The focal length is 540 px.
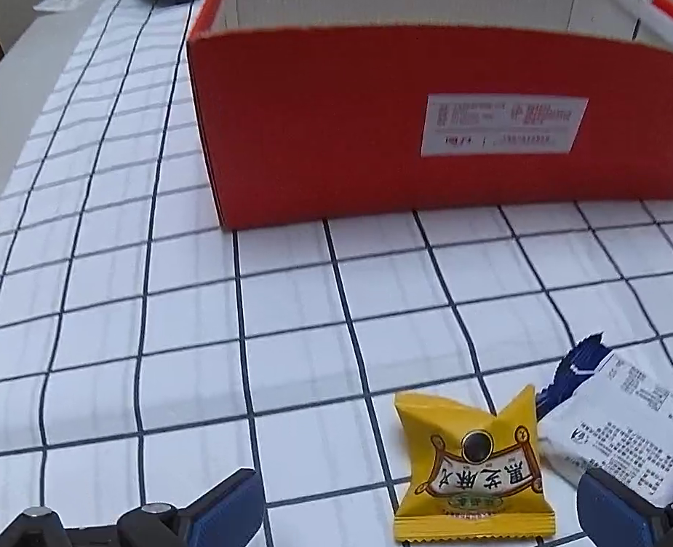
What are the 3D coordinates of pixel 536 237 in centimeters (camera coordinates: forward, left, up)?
(27.5, -10.5, 2.1)

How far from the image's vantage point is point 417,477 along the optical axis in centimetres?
18.3

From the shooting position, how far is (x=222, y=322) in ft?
0.806

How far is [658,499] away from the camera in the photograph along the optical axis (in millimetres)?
158

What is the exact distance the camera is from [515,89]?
0.231 m

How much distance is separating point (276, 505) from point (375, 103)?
17.1 centimetres

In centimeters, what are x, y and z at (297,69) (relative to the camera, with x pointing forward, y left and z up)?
(21.8, 1.8, 8.6)

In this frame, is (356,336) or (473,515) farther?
(356,336)

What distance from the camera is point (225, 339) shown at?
239 millimetres

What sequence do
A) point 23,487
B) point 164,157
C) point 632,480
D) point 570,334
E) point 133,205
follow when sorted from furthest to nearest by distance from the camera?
point 164,157 > point 133,205 > point 570,334 > point 23,487 > point 632,480

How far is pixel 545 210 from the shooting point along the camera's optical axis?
0.954 feet

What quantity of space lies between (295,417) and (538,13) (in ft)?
1.272

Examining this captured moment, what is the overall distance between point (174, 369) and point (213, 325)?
0.091ft

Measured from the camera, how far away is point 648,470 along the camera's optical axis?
0.547ft

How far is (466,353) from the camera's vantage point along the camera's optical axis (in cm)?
22.8

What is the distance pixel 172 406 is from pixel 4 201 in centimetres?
22.6

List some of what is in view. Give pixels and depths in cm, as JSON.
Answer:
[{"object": "yellow snack packet", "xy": [470, 468], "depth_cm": 16.8}, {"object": "red cardboard box", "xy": [464, 129], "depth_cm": 24.8}]

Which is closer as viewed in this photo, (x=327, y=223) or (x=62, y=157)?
(x=327, y=223)
